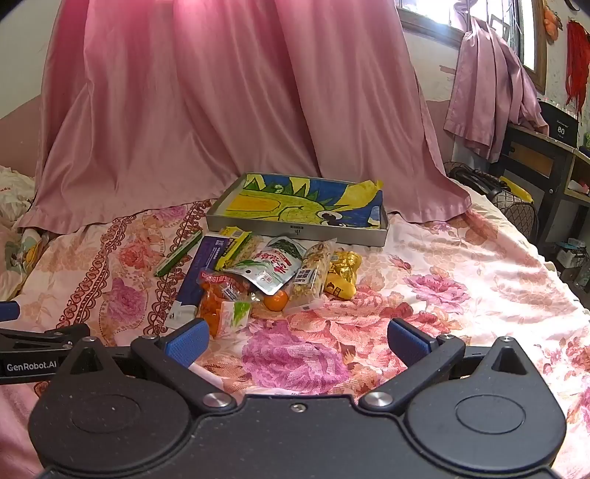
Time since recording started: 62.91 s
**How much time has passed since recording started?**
62.91 s

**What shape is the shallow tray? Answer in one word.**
Rectangular

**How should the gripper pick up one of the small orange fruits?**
Grip it gently around its sides so it isn't squashed.

**Can you tell if the small orange fruit seen at [277, 300] is more than 0.17 m away from the camera?**
Yes

**Say whether the orange snack bag seen at [218, 306] is located less than 0.1 m from the camera that shot this.**
No

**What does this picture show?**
A black robot gripper faces a flowered bedspread holding a pile of packets and small orange fruit in front of a shallow tray, with pink curtains behind.

